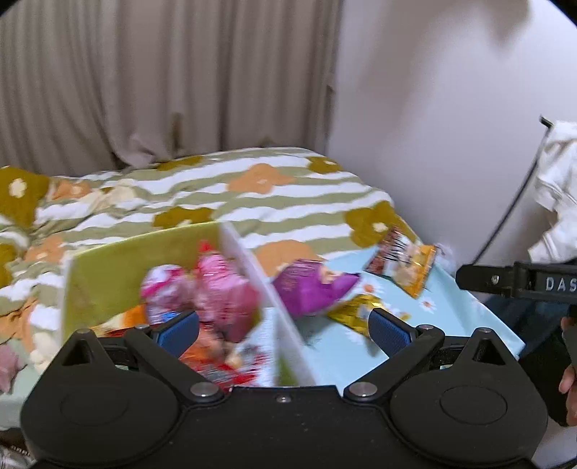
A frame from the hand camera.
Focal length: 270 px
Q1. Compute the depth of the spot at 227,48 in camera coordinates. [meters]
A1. 1.057 m

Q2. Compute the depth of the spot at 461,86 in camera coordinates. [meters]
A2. 0.708 m

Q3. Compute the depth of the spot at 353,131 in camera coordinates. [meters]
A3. 1.341 m

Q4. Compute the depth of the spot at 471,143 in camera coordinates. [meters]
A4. 0.769 m

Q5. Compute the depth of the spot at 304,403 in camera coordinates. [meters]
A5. 0.057 m

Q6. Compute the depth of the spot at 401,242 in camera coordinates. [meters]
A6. 0.493 m

